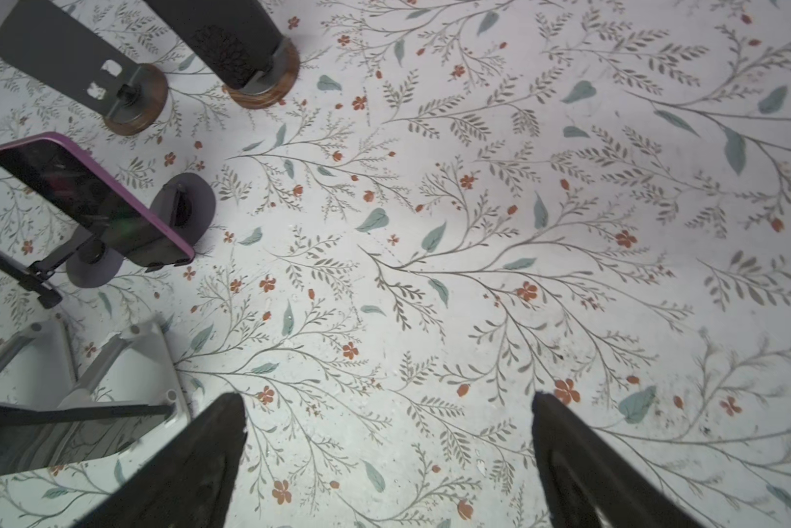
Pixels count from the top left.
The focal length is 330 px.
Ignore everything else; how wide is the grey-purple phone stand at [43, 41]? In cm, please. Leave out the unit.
6.6
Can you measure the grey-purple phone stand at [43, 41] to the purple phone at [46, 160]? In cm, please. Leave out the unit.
16.0
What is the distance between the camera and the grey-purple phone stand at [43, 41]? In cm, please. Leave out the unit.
31.6
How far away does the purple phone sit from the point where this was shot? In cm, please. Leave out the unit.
24.5
